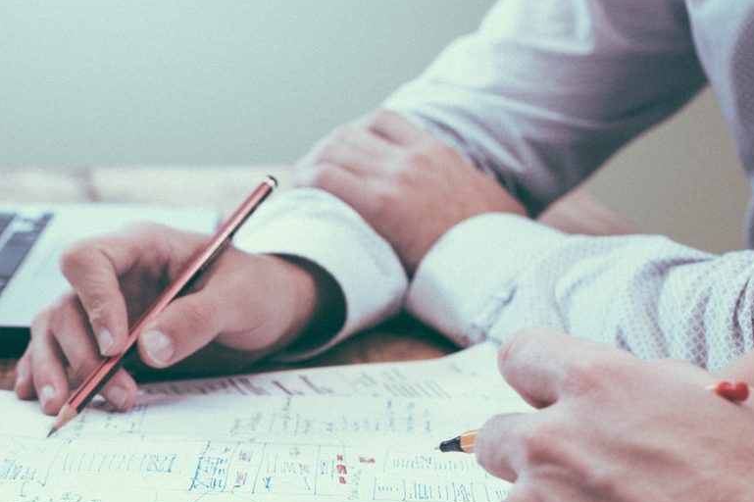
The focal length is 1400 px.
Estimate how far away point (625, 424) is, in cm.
43.6
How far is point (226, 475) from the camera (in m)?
0.501
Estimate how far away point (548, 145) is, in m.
0.779
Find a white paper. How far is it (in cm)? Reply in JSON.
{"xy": [164, 479], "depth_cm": 49.7}
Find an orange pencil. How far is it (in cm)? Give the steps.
Location: (717, 388)
Edge pixels: (437, 447), (748, 386)
Size in the image = sqrt((748 - 437)**2 + (447 - 386)**2) = 317 px
Real size ~ 10.0 cm
Depth = focal length * real size / size in the image = 1400 * 10.0 / 317 = 44.2 cm
